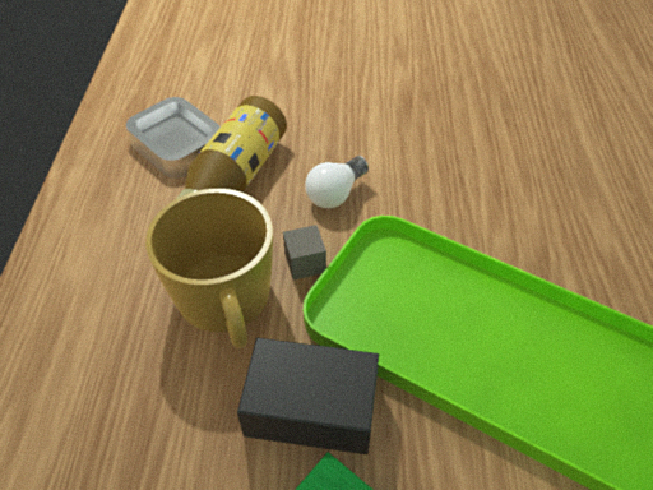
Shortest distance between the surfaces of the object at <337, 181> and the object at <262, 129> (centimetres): 4 centimeters
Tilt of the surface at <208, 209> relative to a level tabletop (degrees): 86 deg
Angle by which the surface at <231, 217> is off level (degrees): 85 deg
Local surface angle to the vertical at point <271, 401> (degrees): 90 deg
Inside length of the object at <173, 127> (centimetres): 6 centimeters
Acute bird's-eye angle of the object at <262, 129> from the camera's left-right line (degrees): 67 deg
